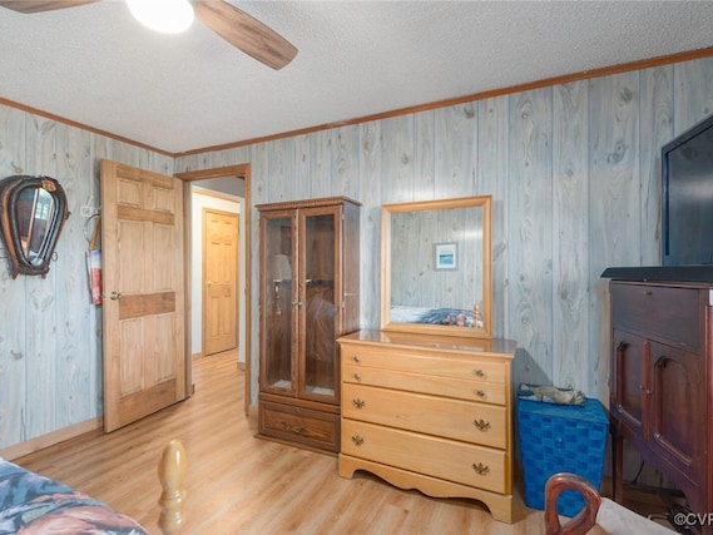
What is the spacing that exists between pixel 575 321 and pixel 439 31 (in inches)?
69.3

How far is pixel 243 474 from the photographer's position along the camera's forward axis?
7.23ft

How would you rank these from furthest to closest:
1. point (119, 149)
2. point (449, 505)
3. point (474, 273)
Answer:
point (119, 149), point (474, 273), point (449, 505)

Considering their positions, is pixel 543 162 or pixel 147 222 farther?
pixel 147 222

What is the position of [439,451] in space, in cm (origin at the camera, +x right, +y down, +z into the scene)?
(45, 99, 191)

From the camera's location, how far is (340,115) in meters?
2.65

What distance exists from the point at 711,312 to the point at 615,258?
1.01 meters

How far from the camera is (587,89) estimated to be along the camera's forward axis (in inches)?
82.8

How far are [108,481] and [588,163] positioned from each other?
11.2 feet

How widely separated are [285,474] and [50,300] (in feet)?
7.07

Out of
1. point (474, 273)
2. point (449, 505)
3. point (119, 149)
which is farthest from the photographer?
point (119, 149)

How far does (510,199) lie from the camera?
2.26 meters

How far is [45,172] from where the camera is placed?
258 centimetres

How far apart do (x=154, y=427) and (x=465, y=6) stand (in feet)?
11.5

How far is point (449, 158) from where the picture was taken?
2.42 metres

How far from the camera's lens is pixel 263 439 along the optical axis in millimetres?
2671

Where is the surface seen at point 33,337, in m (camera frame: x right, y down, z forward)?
(-2.33, 0.50, 2.51)

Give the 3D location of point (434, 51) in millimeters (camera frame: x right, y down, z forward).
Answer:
(410, -1139, 1871)

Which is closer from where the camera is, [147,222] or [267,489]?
[267,489]

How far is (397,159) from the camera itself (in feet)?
8.50

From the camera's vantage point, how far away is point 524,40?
1.78 m

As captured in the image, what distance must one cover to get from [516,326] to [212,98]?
2491 millimetres
